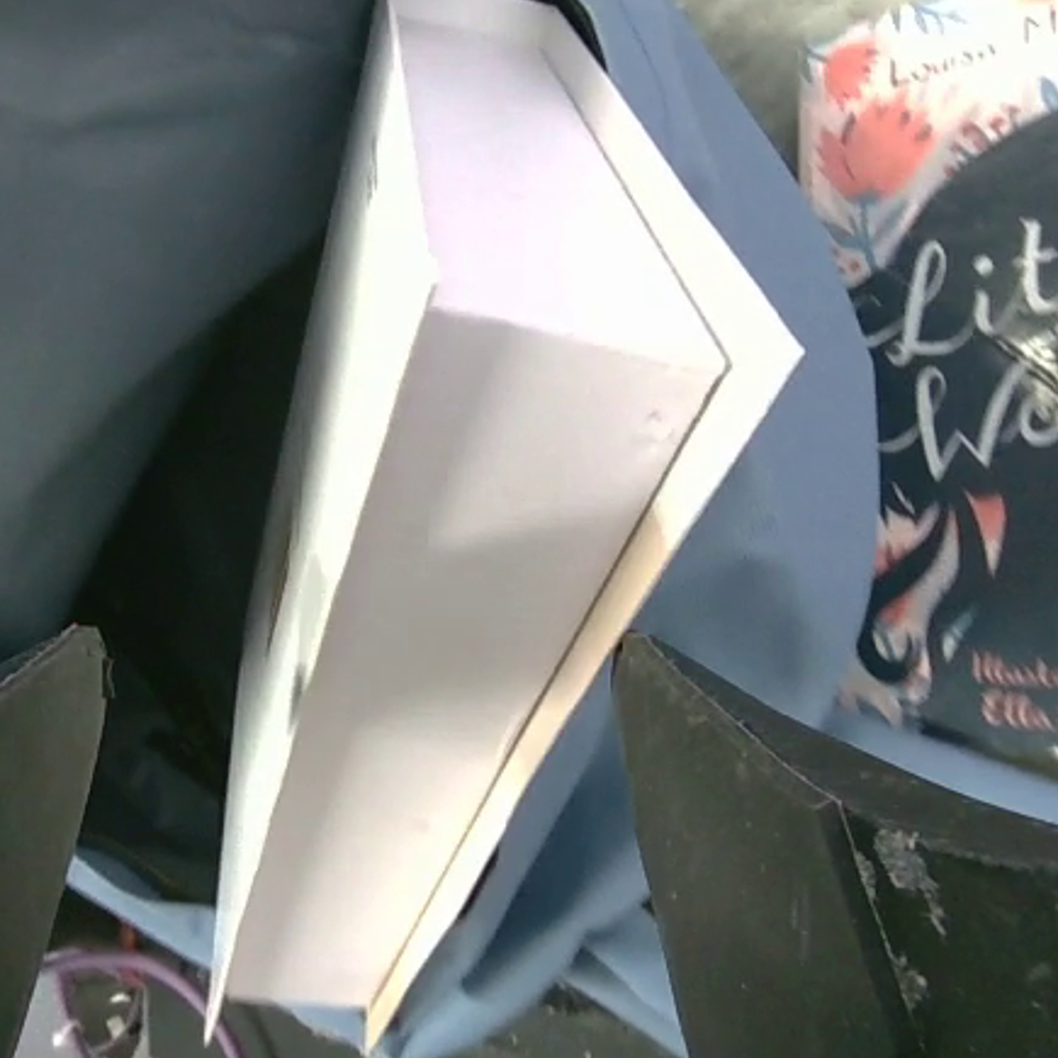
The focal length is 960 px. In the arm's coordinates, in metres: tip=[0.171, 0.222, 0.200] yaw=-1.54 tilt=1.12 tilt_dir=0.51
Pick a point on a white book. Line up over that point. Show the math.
White book: at (492, 516)
Where the gripper would land: (390, 651)
Gap right in the picture ~ 0.024 m
Gap up in the picture ~ 0.020 m
Picture right, in the arm's axes = (cos(yaw), sin(yaw)) = (cos(-1.54), sin(-1.54)) = (0.031, -1.000)
Picture up, in the arm's axes = (-sin(yaw), cos(yaw)) = (1.000, 0.031)
Move = gap right * picture right + gap up * picture up = 0.024 * (0.031, -1.000) + 0.020 * (1.000, 0.031) = (0.021, -0.023) m
New position = tip + move = (0.171, 0.222) + (0.021, -0.023) = (0.192, 0.199) m
Length of the move = sqrt(0.021**2 + (-0.023)**2) = 0.031 m
Lined up before moving (within 0.02 m)? 0.031 >= 0.02, so no
